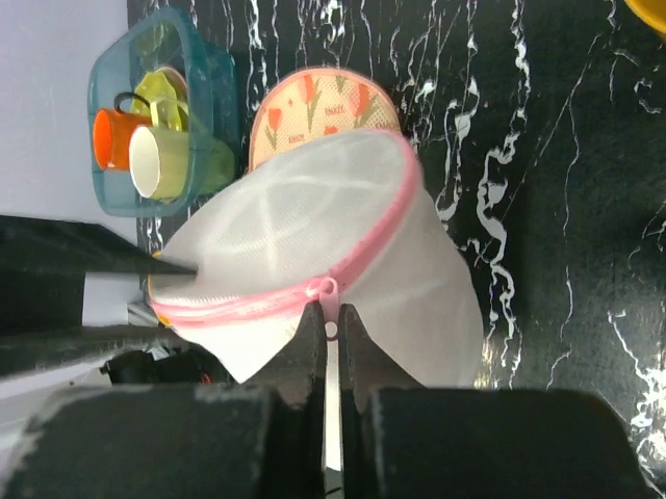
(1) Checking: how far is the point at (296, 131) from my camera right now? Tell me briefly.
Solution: 41.7 cm from the camera.
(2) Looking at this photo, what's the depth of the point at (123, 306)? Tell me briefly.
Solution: Maybe 86.6 cm.
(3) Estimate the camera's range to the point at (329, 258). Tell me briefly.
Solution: The camera is 16.8 cm from the point at (329, 258).
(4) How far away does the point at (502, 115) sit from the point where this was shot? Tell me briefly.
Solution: Maybe 30.6 cm.
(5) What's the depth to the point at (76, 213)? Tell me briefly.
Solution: Approximately 77.5 cm.
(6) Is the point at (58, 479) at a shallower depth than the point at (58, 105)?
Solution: yes
